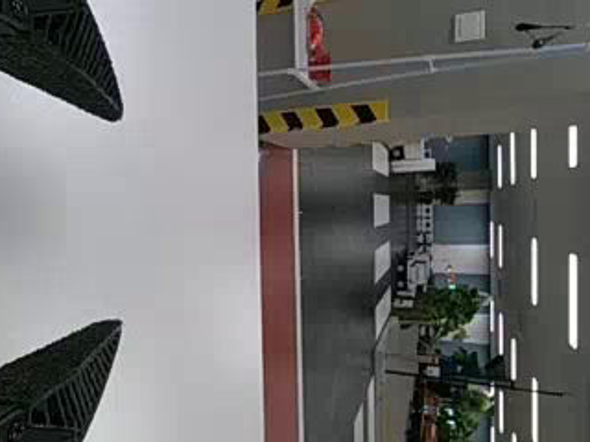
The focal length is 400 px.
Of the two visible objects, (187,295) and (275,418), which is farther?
(275,418)

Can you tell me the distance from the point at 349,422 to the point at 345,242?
2.125 m

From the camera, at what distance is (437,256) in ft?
43.168

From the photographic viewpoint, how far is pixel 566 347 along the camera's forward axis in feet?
19.084

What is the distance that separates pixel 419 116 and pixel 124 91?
1.825 meters

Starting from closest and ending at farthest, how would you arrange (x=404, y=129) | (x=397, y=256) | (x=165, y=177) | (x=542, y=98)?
(x=165, y=177) → (x=542, y=98) → (x=404, y=129) → (x=397, y=256)

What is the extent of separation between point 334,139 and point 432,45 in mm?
791

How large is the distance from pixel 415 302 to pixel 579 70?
25.166 feet

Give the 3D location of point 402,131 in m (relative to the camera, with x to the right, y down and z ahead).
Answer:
(0.619, -0.515, 2.318)

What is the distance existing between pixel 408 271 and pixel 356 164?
472.9cm

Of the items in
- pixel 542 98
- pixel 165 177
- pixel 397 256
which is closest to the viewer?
pixel 165 177

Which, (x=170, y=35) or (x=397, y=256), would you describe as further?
(x=397, y=256)

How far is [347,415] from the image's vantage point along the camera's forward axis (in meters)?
4.573

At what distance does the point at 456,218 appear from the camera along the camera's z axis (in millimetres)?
12888

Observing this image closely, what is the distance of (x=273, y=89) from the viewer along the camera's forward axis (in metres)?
2.078

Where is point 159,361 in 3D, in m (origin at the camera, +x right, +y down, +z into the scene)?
(-0.121, 0.126, 0.352)

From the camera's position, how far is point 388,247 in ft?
25.970

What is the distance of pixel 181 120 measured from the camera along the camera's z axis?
383 millimetres

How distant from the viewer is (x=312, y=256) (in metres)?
3.455

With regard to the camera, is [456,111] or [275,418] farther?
[275,418]

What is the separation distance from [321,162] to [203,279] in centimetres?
342.4

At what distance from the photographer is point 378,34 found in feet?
6.304

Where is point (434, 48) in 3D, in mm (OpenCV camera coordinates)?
(636, -790, 1838)
